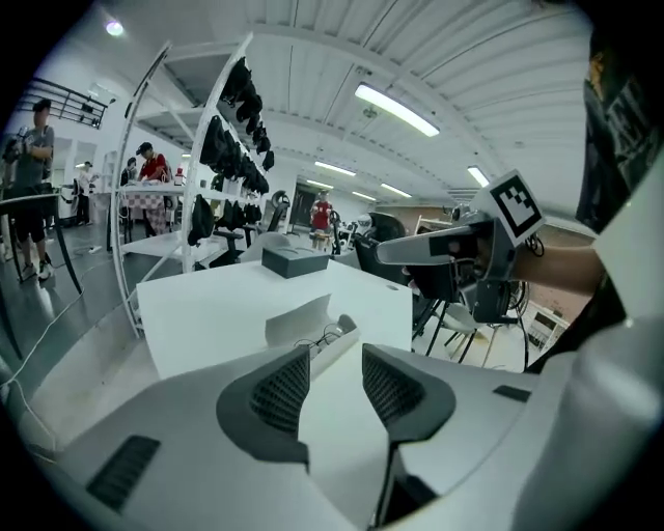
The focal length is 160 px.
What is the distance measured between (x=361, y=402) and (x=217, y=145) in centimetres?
109.6

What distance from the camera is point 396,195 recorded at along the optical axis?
4.896 m

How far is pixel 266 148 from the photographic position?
4.976ft

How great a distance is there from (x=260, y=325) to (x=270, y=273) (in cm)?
27.2

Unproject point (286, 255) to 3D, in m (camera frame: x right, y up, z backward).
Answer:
(-0.169, 0.040, -0.528)

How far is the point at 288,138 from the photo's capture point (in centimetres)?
335.3

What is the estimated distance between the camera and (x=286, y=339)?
0.267m

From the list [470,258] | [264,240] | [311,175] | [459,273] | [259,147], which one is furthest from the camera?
[311,175]

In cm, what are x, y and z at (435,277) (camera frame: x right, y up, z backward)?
(12.7, -1.3, -18.1)

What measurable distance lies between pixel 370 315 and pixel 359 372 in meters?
0.202

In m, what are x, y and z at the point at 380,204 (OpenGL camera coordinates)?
(1.515, 2.136, -5.044)

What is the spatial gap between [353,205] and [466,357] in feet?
15.690

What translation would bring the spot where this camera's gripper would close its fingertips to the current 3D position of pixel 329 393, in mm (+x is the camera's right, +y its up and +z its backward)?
(-17, -128, -79)

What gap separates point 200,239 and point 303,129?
3613mm

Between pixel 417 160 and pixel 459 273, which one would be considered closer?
pixel 459 273

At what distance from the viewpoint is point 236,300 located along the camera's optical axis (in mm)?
338

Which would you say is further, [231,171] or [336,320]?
[231,171]

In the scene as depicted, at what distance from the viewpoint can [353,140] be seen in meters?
2.868

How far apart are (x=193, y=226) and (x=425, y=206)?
566.2cm

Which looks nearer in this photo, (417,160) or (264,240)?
(264,240)

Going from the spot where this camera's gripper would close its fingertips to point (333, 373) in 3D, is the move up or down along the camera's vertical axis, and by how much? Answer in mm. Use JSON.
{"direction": "down", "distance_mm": 119}

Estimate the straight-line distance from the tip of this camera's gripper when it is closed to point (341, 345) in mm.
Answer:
196

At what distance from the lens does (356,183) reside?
183.55 inches

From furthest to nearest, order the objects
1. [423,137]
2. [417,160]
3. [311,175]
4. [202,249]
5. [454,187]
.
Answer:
[311,175] > [454,187] > [417,160] > [423,137] > [202,249]

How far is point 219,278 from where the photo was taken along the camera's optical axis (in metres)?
0.405

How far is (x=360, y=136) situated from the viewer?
2.817m

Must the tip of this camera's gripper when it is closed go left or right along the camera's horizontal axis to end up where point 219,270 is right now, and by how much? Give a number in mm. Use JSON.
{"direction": "left", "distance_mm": 392}
